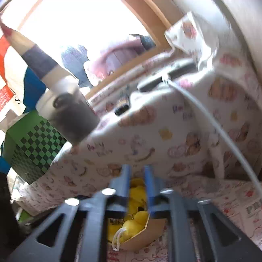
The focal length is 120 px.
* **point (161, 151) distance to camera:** 165 mm
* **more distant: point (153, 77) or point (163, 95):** Point (153, 77)
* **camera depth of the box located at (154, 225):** 119 mm
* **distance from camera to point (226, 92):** 111 mm
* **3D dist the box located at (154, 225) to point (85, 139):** 162 mm
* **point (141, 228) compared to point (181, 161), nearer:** Point (141, 228)
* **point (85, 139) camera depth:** 189 mm
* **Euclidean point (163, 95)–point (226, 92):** 81 mm
